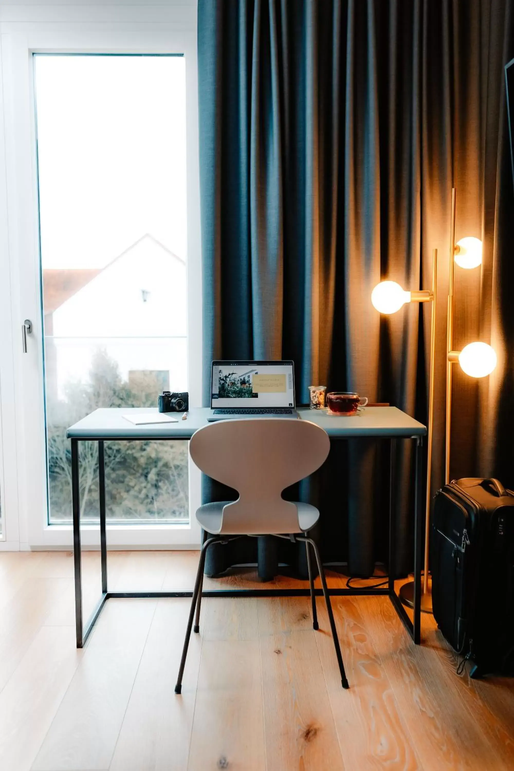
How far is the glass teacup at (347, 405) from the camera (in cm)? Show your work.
Endpoints: (326, 402), (367, 403)
Real span ≈ 15.0 cm
Span in pixels = √((367 − 326)² + (403 − 402)²) = 41 px
Focal length ≈ 590 px
Depth = focal length × real span ÷ span in pixels = 590 × 15.0 ÷ 41 = 215.9 cm
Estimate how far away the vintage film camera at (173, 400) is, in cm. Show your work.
Endpoints: (158, 402), (188, 402)
Real span ≈ 11.5 cm
Span in pixels = 188 − 158 = 30 px
Depth = focal length × real span ÷ span in pixels = 590 × 11.5 ÷ 30 = 226.2 cm
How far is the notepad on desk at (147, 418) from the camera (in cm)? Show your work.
Endpoints: (123, 416), (178, 420)
Real span ≈ 19.3 cm
Span in pixels = √((178 − 123)² + (420 − 416)²) = 55 px
Depth = focal length × real span ÷ span in pixels = 590 × 19.3 ÷ 55 = 207.0 cm
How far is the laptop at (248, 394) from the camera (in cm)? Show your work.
Endpoints: (210, 392), (295, 392)
Real span ≈ 32.2 cm
Span in pixels = 295 − 210 = 85 px
Depth = focal length × real span ÷ span in pixels = 590 × 32.2 ÷ 85 = 223.5 cm
